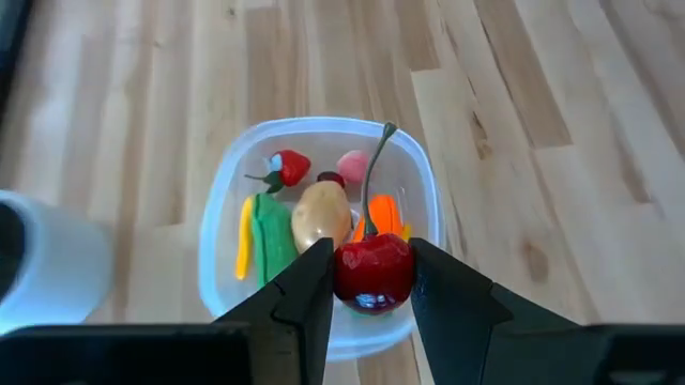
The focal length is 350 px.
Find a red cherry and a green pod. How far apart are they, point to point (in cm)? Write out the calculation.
Red cherry: at (375, 261), depth ≈ 9.5 cm
Green pod: at (272, 233), depth ≈ 27.3 cm
Gap across the image ≈ 6.7 cm
Depth gap = 27.3 - 9.5 = 17.8 cm
Distance = √(gap across the image² + depth gap²) = √(6.7² + 17.8²) = 19.0 cm
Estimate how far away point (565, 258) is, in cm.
29.0
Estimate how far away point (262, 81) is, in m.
0.359
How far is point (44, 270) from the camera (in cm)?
22.7
